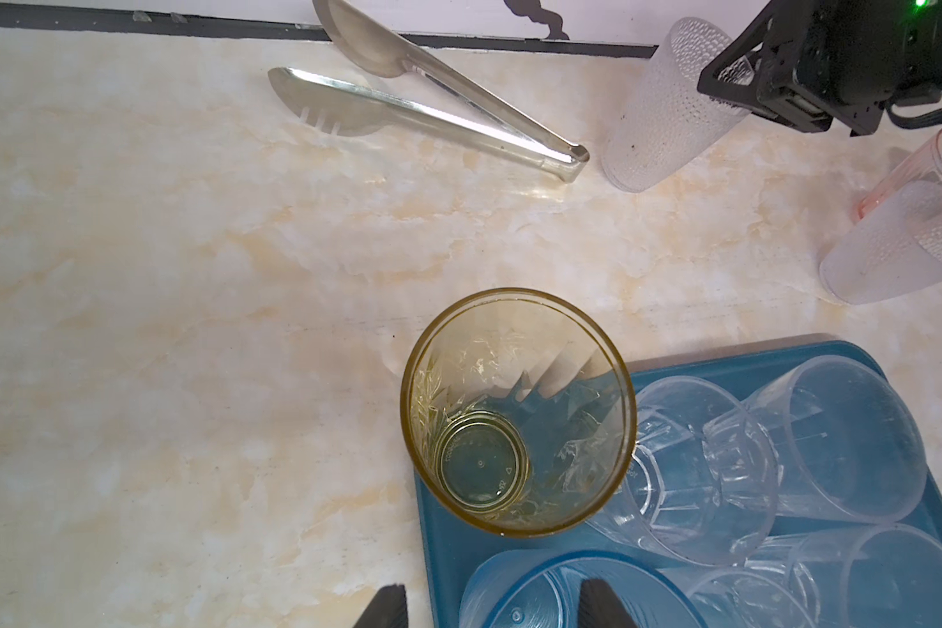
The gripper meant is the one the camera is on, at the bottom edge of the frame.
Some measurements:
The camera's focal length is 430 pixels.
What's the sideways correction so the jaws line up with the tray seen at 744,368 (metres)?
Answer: right by 0.198
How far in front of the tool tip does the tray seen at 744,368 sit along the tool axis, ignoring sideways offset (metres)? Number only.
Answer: 0.232
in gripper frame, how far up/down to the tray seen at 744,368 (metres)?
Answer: down by 0.062
